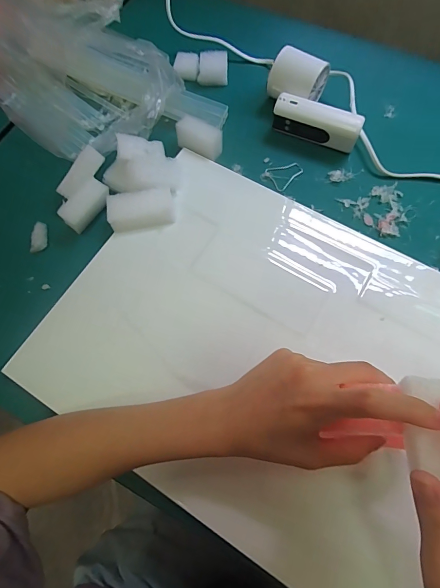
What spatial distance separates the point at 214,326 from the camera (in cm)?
32.8

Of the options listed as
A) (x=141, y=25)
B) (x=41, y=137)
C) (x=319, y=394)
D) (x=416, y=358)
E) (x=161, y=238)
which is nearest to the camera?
(x=319, y=394)

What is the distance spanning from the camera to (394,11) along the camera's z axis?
1.745ft

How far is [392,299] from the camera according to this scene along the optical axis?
32.4cm

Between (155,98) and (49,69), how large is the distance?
0.168 metres

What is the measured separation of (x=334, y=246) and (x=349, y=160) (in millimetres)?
118

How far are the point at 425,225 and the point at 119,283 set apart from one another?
12.61 inches

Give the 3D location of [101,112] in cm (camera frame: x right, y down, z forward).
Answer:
(-14.6, -22.5, 42.6)

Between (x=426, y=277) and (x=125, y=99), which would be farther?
(x=125, y=99)

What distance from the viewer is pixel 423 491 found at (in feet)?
0.510

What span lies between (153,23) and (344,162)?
0.326m

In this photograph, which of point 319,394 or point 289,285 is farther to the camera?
point 289,285

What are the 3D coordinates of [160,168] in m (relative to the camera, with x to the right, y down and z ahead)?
(-0.063, -0.132, 0.363)

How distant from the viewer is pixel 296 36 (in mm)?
468

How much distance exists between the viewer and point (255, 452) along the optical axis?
0.718ft

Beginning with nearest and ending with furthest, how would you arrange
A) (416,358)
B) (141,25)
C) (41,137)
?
(416,358), (41,137), (141,25)

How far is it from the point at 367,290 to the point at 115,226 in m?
0.257

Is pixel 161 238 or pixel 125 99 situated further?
pixel 125 99

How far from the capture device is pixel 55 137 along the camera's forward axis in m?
0.398

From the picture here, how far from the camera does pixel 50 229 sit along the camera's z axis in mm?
371

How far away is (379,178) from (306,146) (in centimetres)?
9.0

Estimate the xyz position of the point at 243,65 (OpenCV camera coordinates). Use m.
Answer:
(0.030, -0.292, 0.440)

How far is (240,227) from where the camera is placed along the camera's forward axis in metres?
0.358
